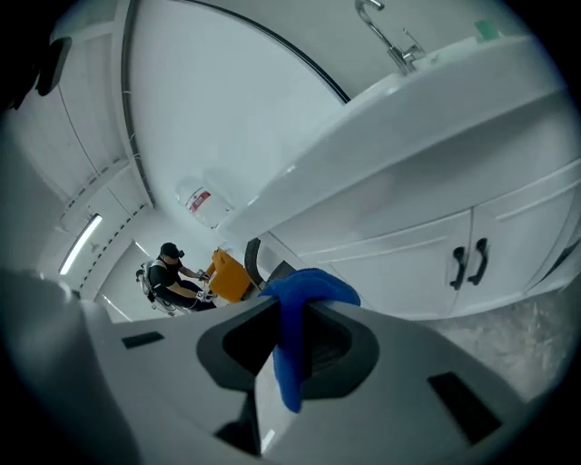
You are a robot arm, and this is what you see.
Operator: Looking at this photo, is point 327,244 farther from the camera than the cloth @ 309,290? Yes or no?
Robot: Yes
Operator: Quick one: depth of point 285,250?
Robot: The z-distance from the camera to point 285,250 is 11.5 in.
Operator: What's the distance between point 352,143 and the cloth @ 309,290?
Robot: A string stretched from point 352,143 to the cloth @ 309,290 would measure 4.6 in.
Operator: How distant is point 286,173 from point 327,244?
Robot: The actual distance between point 327,244 and point 286,173 is close to 5.7 in.
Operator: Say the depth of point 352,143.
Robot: From the look of it, point 352,143 is 3.3 in from the camera.
